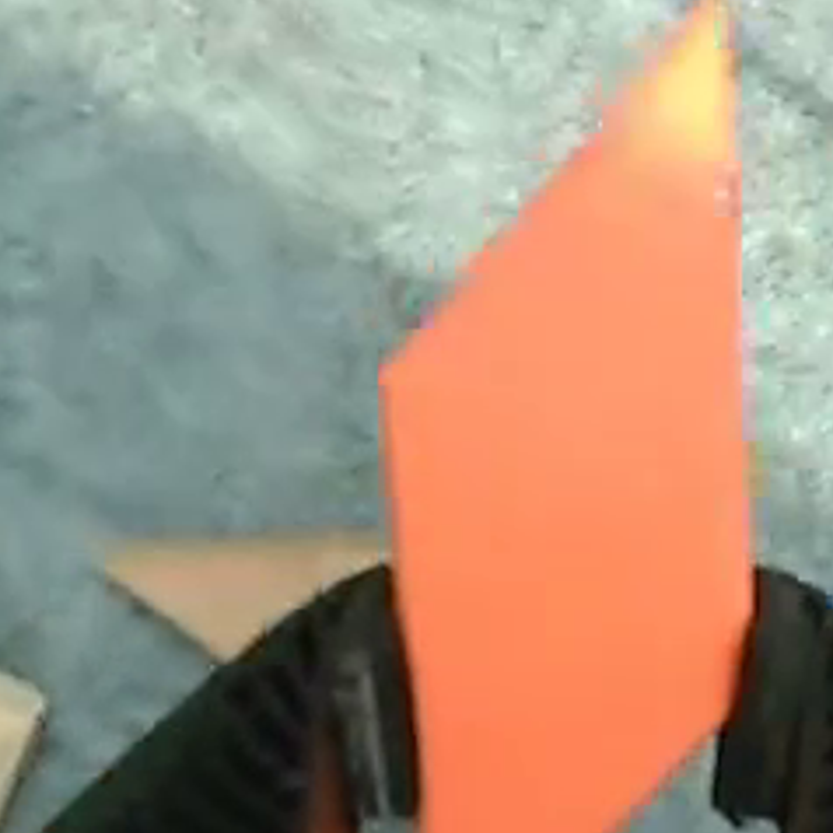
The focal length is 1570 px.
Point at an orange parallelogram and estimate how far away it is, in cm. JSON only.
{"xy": [568, 505], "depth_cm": 11.4}
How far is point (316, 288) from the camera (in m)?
0.186
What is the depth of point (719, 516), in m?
0.116
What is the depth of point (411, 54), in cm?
18.1
